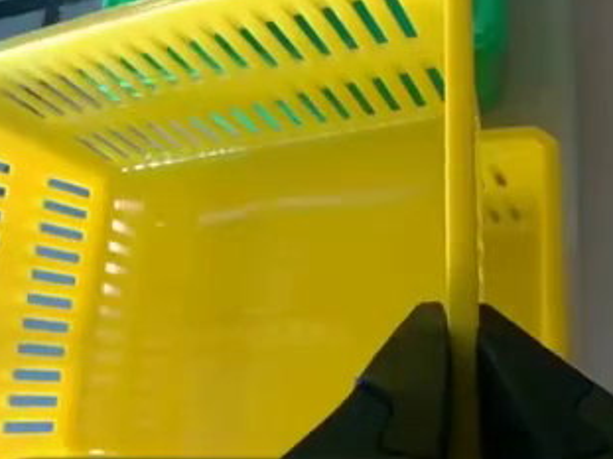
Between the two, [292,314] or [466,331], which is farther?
[292,314]

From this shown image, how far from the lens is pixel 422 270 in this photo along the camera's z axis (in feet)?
0.539

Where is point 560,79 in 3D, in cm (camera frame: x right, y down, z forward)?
(11.9, -7.0, 28.4)

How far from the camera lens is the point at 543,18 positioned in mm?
296

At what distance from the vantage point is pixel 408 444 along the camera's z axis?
0.199ft

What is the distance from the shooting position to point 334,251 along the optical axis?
0.179m

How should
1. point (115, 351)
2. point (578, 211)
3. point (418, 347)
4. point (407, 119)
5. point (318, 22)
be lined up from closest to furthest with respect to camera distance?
point (418, 347)
point (318, 22)
point (407, 119)
point (115, 351)
point (578, 211)

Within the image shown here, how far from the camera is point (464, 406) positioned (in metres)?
0.090

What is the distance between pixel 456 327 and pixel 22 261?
0.155m

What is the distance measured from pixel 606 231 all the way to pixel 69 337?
0.206 metres

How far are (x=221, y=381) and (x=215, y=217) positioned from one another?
0.049 m

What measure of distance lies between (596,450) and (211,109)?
0.503 feet

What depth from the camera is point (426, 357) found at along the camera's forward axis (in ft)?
0.267

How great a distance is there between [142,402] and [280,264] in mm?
58

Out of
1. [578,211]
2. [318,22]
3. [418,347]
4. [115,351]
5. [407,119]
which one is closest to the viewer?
[418,347]

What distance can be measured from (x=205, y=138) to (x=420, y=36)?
8.0cm

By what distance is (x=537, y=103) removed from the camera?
28.5cm

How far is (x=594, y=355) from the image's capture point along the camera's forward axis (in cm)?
24.4

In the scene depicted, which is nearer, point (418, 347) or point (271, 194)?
point (418, 347)

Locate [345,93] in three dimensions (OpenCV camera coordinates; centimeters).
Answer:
(1.1, -3.7, 17.3)

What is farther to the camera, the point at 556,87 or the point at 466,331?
the point at 556,87

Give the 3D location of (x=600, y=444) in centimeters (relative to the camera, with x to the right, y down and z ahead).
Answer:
(2.8, 2.1, 5.8)

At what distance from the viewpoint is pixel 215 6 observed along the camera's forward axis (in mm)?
154
